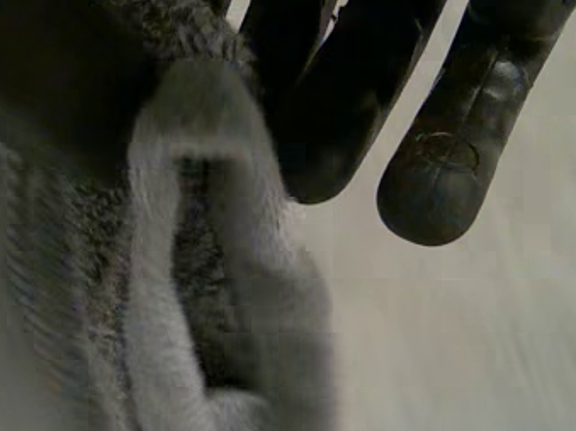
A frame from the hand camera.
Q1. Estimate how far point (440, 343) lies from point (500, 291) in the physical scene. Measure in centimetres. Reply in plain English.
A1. A straight line from point (500, 291) to point (440, 343) would be 6.8 centimeters long.

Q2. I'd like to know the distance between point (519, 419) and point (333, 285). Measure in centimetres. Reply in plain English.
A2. Straight-line distance, point (519, 419) to point (333, 285): 19.9 centimeters.

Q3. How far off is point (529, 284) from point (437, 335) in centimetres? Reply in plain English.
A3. The distance from point (437, 335) to point (529, 284) is 8.7 centimeters.

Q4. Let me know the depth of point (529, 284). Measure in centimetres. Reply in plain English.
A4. The camera's distance to point (529, 284) comes out to 57.8 centimeters.

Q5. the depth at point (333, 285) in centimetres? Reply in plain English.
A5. In camera coordinates, point (333, 285) has a depth of 60.6 centimeters.

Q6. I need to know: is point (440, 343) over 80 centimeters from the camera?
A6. no

